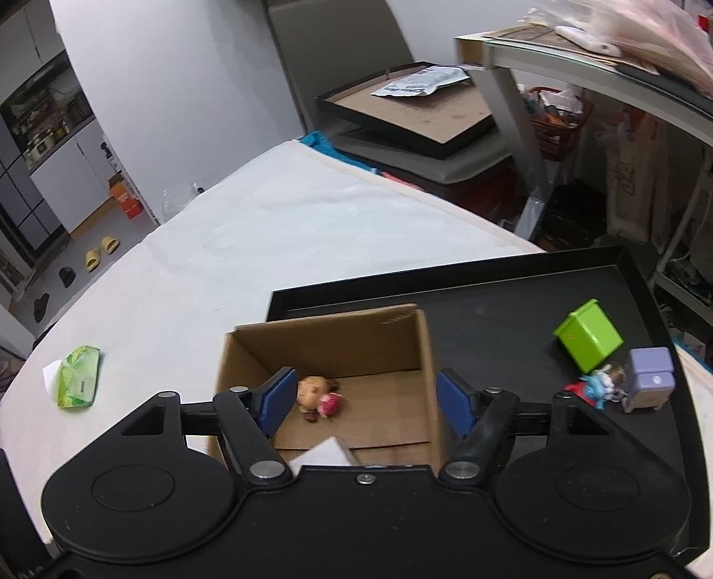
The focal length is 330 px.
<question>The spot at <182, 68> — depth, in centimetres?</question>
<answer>Somewhere near 101.3 cm.</answer>
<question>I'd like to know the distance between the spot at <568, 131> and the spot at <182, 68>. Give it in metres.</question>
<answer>It's about 1.443 m.</answer>
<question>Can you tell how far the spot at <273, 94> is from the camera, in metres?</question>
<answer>Roughly 1.361 m.</answer>
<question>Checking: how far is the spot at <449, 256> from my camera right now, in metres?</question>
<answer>It's roughly 0.366 m from the lens.</answer>
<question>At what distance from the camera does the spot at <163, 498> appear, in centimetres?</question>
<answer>Somewhere near 4.2 cm.</answer>
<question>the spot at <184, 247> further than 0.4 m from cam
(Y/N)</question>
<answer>Y</answer>
